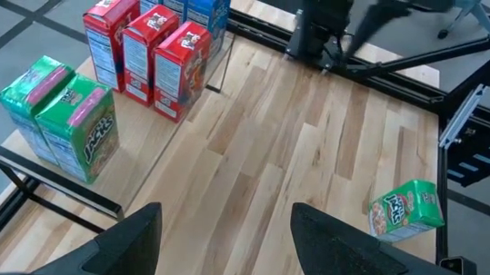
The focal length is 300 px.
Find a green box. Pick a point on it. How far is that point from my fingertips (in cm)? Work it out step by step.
Where the fingertips would meet: at (230, 217), depth ≈ 11.0 cm
Green box: at (405, 214), depth ≈ 48.8 cm
Ahead = object depth − fingertip depth = 48.8 − 11.0 = 37.8 cm
Right of the fingertips ≈ 32.7 cm
Down from the fingertips ≈ 6.3 cm
Distance = √(ahead² + right² + down²) = √(37.8² + 32.7² + 6.3²) = 50.4 cm
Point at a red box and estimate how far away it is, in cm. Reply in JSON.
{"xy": [154, 25], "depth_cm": 36.4}
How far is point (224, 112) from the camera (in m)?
0.66
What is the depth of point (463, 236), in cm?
155.2
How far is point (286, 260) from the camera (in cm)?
51.8
